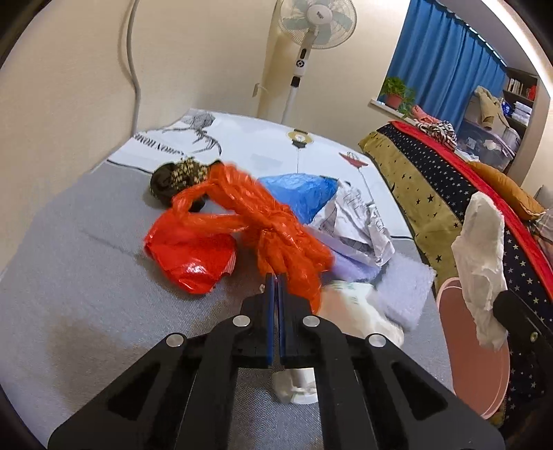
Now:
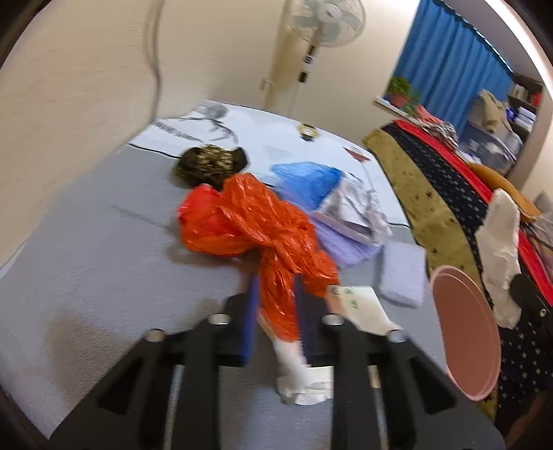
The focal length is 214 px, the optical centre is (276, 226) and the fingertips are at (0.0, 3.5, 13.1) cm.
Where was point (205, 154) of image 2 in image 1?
[179, 170]
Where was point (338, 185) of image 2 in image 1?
[332, 196]
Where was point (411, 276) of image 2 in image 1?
[416, 295]
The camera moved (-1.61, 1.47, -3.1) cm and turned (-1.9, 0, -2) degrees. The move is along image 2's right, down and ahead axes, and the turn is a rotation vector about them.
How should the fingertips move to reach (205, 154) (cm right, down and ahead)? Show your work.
In image 1: (179, 170)
Lens distortion: too large to triangulate
Depth by eye ≈ 23.4 cm
Right of the camera ≈ -8.5 cm
Down from the camera ≈ -8.6 cm
Offset = (right, down, depth) - fingertips = (-8.5, -8.6, 23.4) - (0.0, 3.5, 13.1) = (-8.5, -12.1, 10.3) cm
Would the fingertips close on that exact spot? no
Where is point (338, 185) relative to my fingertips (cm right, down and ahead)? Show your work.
In image 1: (332, 196)
Lens distortion: small
With the camera's turn undone = (332, 196) rotated by (1.9, 0, 2) degrees = (333, 191)
Shift in y = 191 - 185 = 6 px, too small to triangulate
Depth by eye ≈ 24.6 cm
Right of the camera ≈ 7.4 cm
Down from the camera ≈ -4.9 cm
Offset = (right, down, depth) - fingertips = (7.4, -4.9, 24.6) - (0.0, 3.5, 13.1) = (7.4, -8.4, 11.5) cm
Would the fingertips close on that exact spot? no
